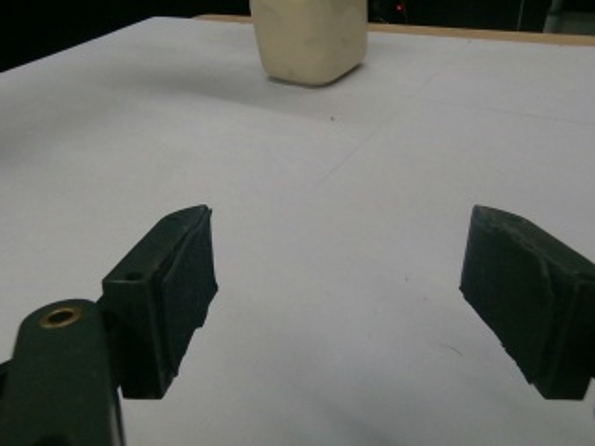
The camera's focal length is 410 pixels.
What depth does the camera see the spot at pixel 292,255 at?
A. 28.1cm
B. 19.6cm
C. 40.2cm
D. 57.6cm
B.
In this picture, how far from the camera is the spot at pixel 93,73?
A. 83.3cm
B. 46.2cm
B.
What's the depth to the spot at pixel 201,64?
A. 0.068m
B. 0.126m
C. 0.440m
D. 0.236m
C.
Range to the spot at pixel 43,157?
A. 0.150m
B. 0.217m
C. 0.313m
C.
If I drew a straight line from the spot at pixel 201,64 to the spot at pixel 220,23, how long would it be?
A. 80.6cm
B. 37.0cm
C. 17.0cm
C.
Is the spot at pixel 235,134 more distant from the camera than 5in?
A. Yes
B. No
A.
